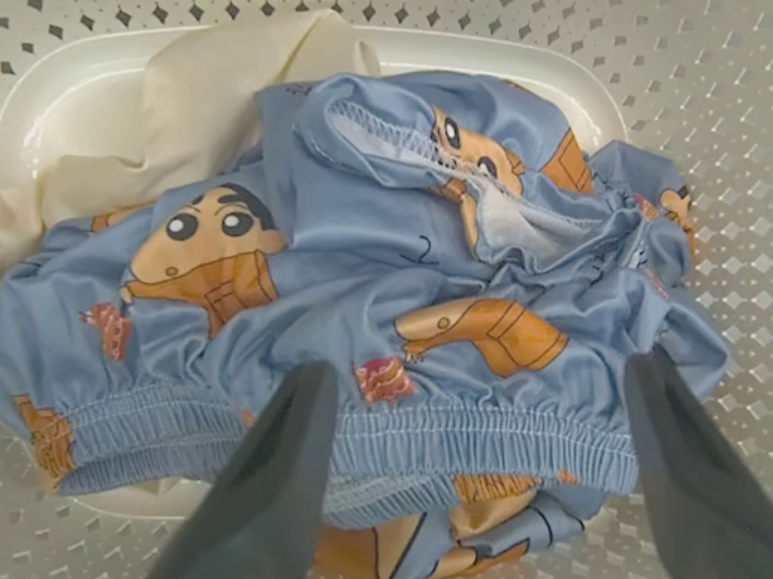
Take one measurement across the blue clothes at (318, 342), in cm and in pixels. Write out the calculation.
True size ~ 20.2 cm
Endpoints: (6, 424), (690, 246)
Apparent size = sqrt((690 - 6)**2 + (424 - 246)**2) = 707 px
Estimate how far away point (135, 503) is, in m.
0.22
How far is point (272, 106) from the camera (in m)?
0.19
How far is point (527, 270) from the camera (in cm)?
18.1
